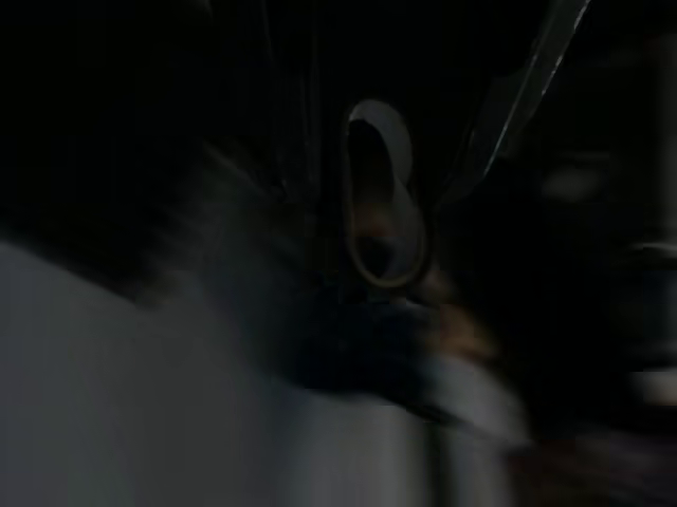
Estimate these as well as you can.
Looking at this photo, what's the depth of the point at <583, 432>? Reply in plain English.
The depth of the point at <583, 432> is 80.5 centimeters.
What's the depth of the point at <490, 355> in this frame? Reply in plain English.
From where the picture was taken, the point at <490, 355> is about 94.3 centimeters away.
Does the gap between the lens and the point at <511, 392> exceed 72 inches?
No.
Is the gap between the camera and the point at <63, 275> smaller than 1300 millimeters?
Yes.
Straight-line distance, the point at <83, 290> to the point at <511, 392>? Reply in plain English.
Going straight from the point at <83, 290> to the point at <511, 392> covers 87.8 centimeters.
